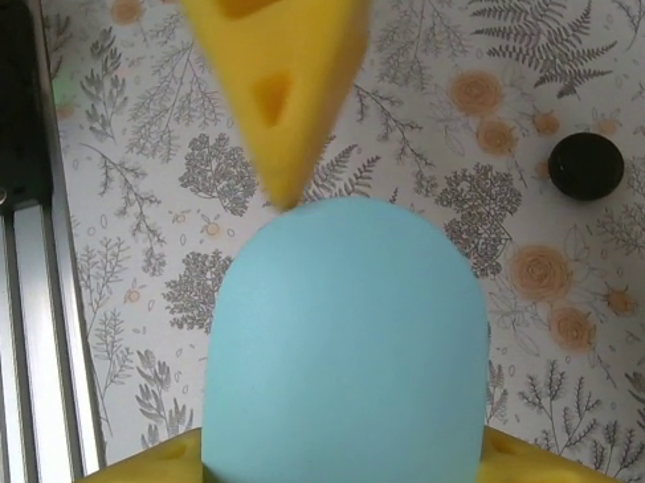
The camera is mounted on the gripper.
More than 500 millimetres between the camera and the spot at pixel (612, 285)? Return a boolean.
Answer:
False
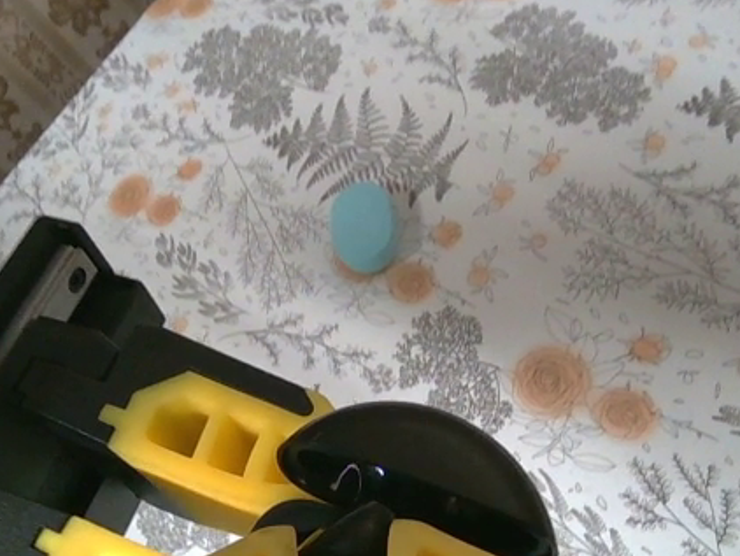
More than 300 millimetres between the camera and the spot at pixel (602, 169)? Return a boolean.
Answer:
True
